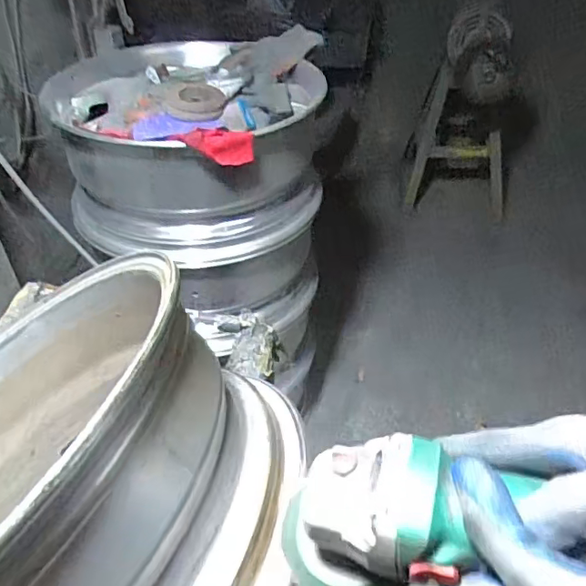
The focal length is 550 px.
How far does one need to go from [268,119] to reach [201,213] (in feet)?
0.649

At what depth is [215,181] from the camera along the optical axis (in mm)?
844

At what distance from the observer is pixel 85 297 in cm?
56.9

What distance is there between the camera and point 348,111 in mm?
1771

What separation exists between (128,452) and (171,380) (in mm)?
55

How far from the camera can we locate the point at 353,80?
164.2 cm

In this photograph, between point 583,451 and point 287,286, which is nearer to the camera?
point 583,451

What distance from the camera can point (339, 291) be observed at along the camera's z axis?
158.0cm

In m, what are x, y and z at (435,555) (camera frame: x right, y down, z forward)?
(0.078, 0.144, 0.300)

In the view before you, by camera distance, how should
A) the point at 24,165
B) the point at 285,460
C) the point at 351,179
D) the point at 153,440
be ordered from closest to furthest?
the point at 153,440 < the point at 285,460 < the point at 24,165 < the point at 351,179

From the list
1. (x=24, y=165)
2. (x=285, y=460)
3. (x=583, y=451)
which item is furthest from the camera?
(x=24, y=165)

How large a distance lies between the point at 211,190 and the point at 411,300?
0.966 metres

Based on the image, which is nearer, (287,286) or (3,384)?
(3,384)

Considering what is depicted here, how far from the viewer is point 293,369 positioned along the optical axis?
1240mm

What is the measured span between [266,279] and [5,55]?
2.187 ft

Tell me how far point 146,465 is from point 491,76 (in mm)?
1498

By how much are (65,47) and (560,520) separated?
1.222m

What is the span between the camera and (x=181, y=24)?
6.479ft

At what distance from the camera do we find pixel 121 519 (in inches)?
12.60

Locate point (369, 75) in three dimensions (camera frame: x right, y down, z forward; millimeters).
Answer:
(225, -638, 1600)

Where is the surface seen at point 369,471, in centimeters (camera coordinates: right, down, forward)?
(4.7, 11.0, 33.5)

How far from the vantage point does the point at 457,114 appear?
6.337 ft

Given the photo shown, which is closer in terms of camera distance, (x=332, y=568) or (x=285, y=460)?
(x=332, y=568)
